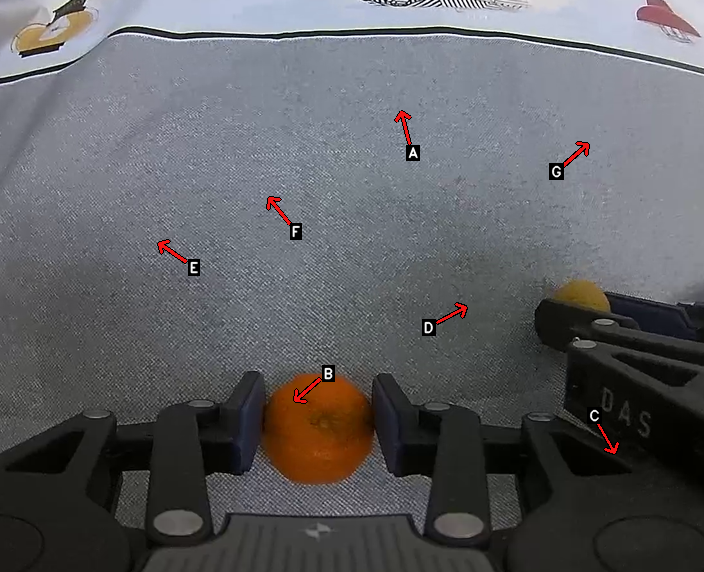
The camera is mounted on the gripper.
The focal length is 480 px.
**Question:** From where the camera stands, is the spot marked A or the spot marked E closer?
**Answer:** The spot marked E

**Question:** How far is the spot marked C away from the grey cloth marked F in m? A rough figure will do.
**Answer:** 0.17 m

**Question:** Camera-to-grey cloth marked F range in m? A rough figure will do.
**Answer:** 0.20 m

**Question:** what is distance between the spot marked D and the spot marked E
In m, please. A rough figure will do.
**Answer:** 0.13 m

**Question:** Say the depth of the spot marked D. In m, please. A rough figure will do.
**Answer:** 0.20 m

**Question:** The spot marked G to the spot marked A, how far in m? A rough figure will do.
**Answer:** 0.11 m

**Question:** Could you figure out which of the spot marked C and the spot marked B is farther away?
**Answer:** The spot marked B

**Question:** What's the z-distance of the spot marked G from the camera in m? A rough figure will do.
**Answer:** 0.24 m

